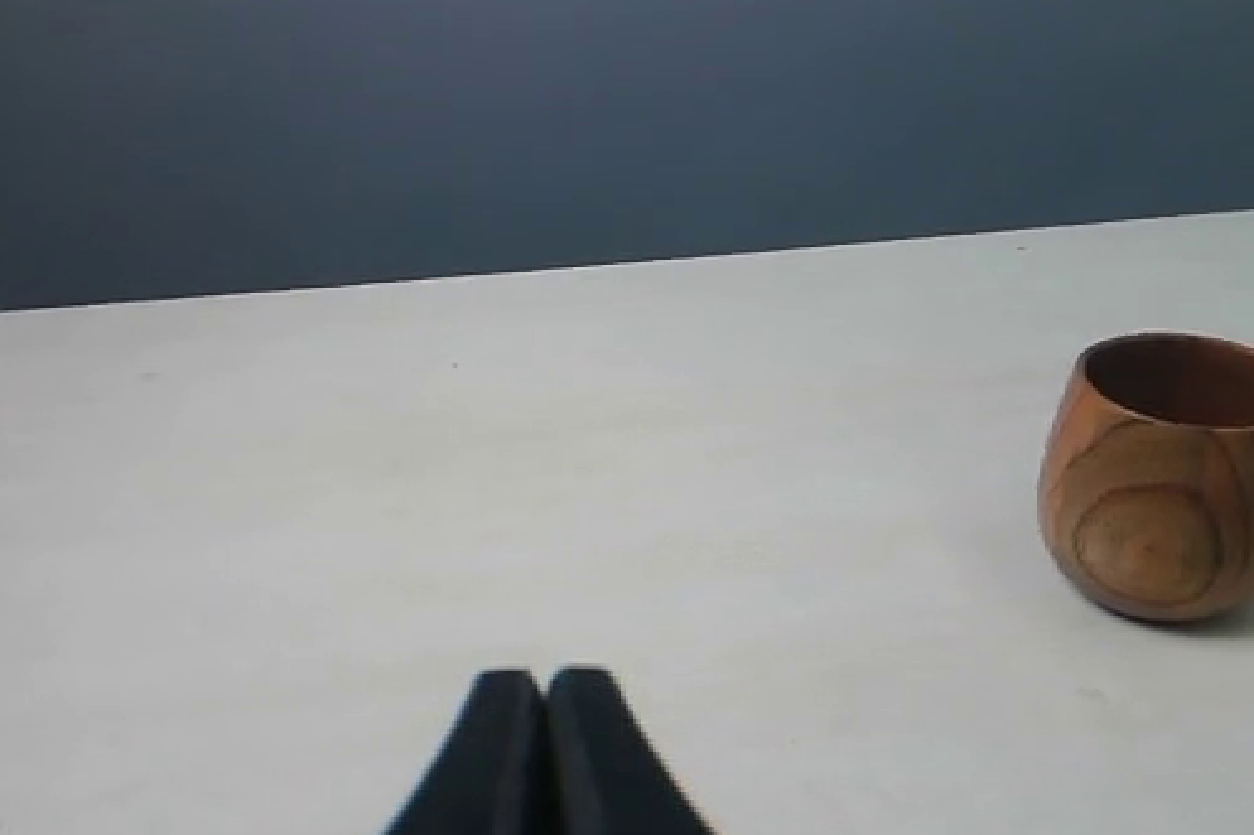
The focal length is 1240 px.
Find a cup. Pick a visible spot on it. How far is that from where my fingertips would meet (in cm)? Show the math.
Where the fingertips would meet: pixel (545, 764), depth: about 12.0 cm
Cup: pixel (1169, 478), depth: about 36.9 cm
Ahead = object depth - fingertip depth = 36.9 - 12.0 = 24.9 cm
Right of the fingertips: about 18.7 cm
Down from the fingertips: about -1.9 cm
Distance = sqrt(ahead^2 + right^2 + down^2) = sqrt(24.9^2 + 18.7^2 + (-1.9)^2) = 31.2 cm
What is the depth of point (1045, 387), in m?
0.545
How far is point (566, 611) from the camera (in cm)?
42.6
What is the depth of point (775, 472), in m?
0.496
